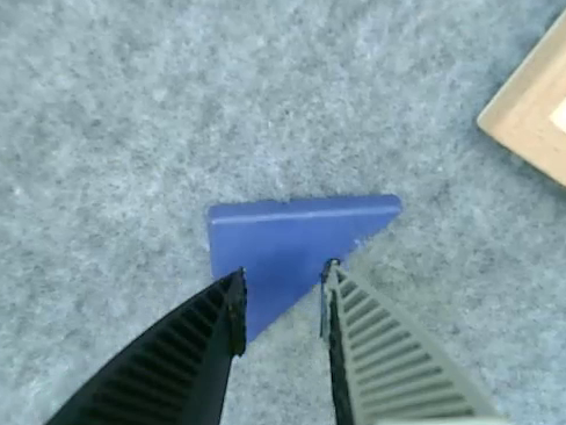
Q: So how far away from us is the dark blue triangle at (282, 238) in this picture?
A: 5.1 inches
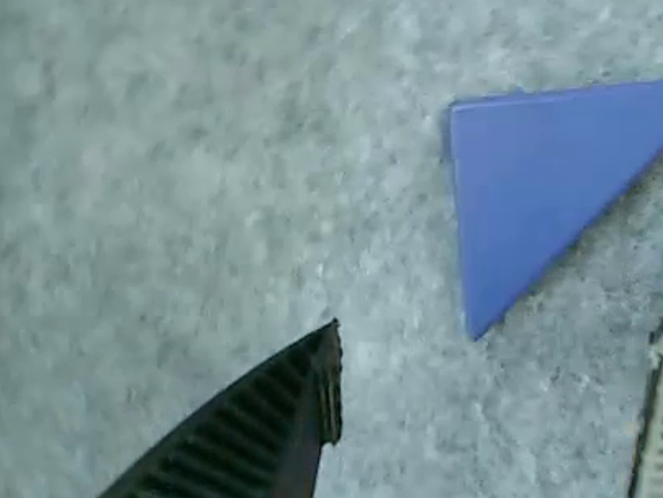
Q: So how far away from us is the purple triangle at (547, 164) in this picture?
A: 5.1 inches
